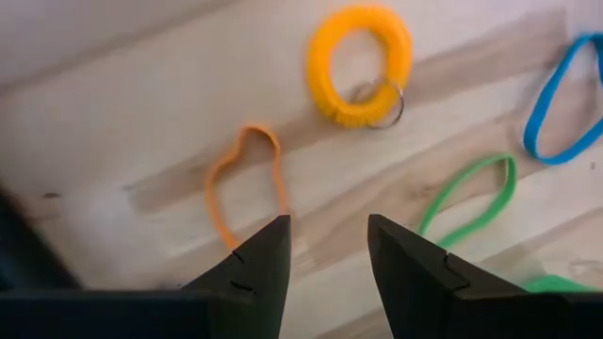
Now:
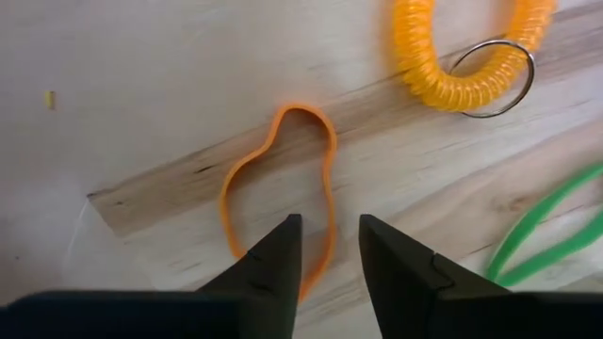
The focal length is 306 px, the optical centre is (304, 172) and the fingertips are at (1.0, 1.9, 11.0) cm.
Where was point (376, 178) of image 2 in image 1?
[313, 174]
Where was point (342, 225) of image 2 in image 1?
[294, 209]
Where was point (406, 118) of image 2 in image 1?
[329, 132]
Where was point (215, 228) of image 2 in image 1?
[204, 210]
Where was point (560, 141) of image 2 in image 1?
[448, 144]
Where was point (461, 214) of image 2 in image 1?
[383, 199]
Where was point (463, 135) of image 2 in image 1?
[373, 142]
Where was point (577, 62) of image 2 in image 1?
[445, 90]
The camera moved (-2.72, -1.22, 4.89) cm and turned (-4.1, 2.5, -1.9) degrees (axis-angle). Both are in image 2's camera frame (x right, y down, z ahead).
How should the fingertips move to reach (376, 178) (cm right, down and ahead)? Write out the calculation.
Match in image 1: (313, 174)
Lens distortion: small
Corrected for the turn = (313, 174) rotated by (4.1, -2.5, 1.9) degrees = (300, 152)
Shift in x = 300 − 376 = -76 px
Pixels from centre = 300 − 304 = -4 px
Depth = (focal length × move right − pixels from centre × move ahead) / shift = (306 × (-2.72) − (-4) × 4.89) / (-76) = (-832.32 − (-19.56)) / (-76) = -812.76 / (-76) = 10.7 cm
Right of the camera = (x − centre x) × depth / focal length = (376 − 304) × 10.7 / 306 = 2.5 cm
Down from the camera = (y − centre y) × depth / focal length = (178 − 172) × 10.7 / 306 = 0.2 cm
Offset = (right, down, depth) − fingertips = (2.5, 0.2, 10.7) − (1.0, 1.9, 11.0) = (1.5, -1.7, -0.3) cm
Between the fingers? maybe
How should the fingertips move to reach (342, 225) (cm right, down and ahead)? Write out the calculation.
Match in image 1: (294, 209)
Lens distortion: small
Corrected for the turn = (294, 209) rotated by (4.1, -2.5, 1.9) degrees = (280, 186)
Shift in x = 280 − 342 = -62 px
Pixels from centre = 280 − 304 = -24 px
Depth = (focal length × move right − pixels from centre × move ahead) / shift = (306 × (-2.72) − (-24) × 4.89) / (-62) = (-832.32 − (-117.36)) / (-62) = -714.96 / (-62) = 11.5 cm
Right of the camera = (x − centre x) × depth / focal length = (342 − 304) × 11.5 / 306 = 1.4 cm
Down from the camera = (y − centre y) × depth / focal length = (225 − 172) × 11.5 / 306 = 2.0 cm
Offset = (right, down, depth) − fingertips = (1.4, 2.0, 11.5) − (1.0, 1.9, 11.0) = (0.4, 0.1, 0.5) cm
Between the fingers? yes
